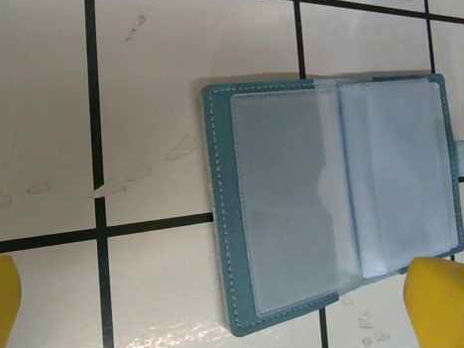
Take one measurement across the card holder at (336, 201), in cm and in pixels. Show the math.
True span ≈ 9.9 cm
Edge pixels: (353, 79), (375, 281)
Span in pixels = √((375 − 353)² + (281 − 79)²) = 203 px
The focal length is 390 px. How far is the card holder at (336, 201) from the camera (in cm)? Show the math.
Distance = focal length × true span ÷ span in pixels = 390 × 9.9 ÷ 203 = 19.0 cm
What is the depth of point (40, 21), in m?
0.140
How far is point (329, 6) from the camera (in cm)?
20.1
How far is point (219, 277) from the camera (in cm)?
16.2
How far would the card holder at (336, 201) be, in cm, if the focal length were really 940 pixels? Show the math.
Distance = focal length × true span ÷ span in pixels = 940 × 9.9 ÷ 203 = 45.8 cm
